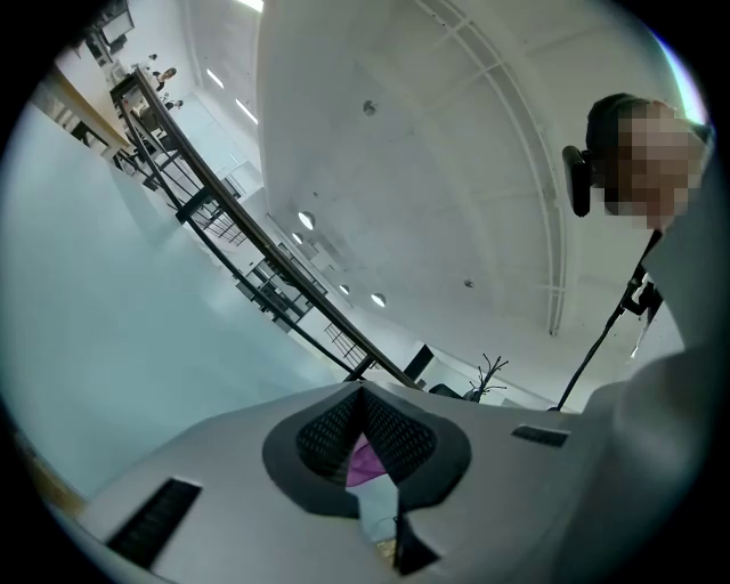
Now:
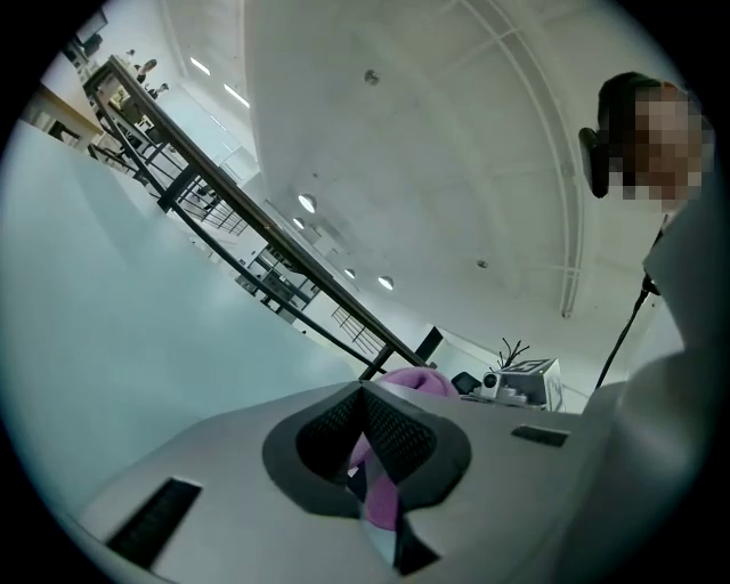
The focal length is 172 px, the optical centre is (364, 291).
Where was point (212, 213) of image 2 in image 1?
[215, 223]
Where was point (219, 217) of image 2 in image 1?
[221, 226]
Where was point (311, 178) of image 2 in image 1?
[312, 196]
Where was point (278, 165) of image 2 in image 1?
[281, 182]
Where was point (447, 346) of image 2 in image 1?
[438, 364]
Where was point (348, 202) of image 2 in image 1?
[345, 221]
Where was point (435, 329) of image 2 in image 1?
[425, 347]
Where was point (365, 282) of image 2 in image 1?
[359, 298]
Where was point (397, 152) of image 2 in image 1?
[391, 177]
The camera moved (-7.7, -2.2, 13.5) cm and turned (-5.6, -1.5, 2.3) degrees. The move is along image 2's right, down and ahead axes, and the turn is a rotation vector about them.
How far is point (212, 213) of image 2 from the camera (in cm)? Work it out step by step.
In image 1: (215, 223)
Lens distortion: too large to triangulate
Depth by eye ≈ 350.6 cm
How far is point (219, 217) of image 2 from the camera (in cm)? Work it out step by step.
In image 1: (221, 226)
Lens distortion: too large to triangulate
Depth by eye ≈ 387.9 cm
